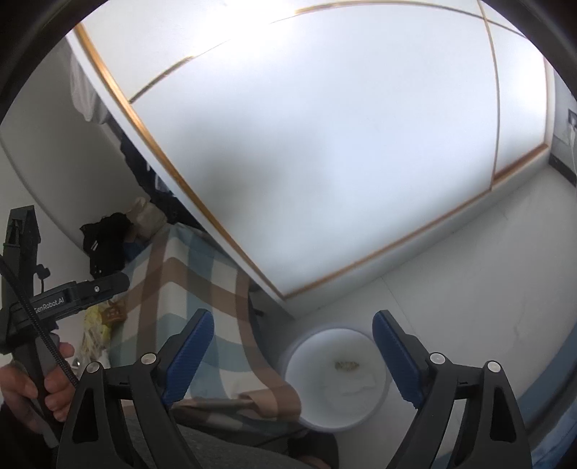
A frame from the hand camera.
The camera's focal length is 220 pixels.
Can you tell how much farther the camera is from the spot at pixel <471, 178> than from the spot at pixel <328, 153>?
115 mm
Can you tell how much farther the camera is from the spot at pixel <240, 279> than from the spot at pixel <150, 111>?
289 mm
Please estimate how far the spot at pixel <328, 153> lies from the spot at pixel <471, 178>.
463 mm
